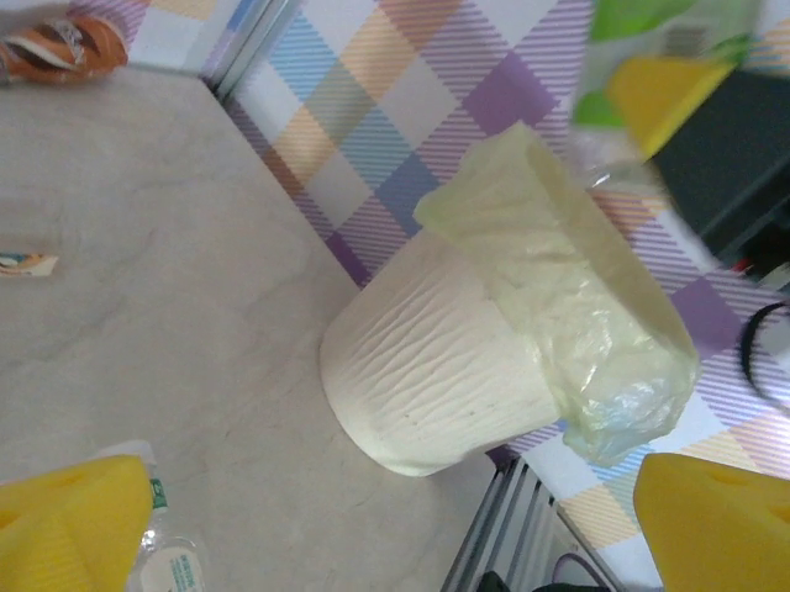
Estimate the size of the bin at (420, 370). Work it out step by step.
Real size ≈ 19.5 cm
Opposite edges: (366, 288), (479, 448)
Apparent size = √((479 − 366)² + (448 − 288)²) = 196 px
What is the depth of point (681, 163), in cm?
16.6
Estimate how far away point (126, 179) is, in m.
0.502
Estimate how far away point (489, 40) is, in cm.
59.2
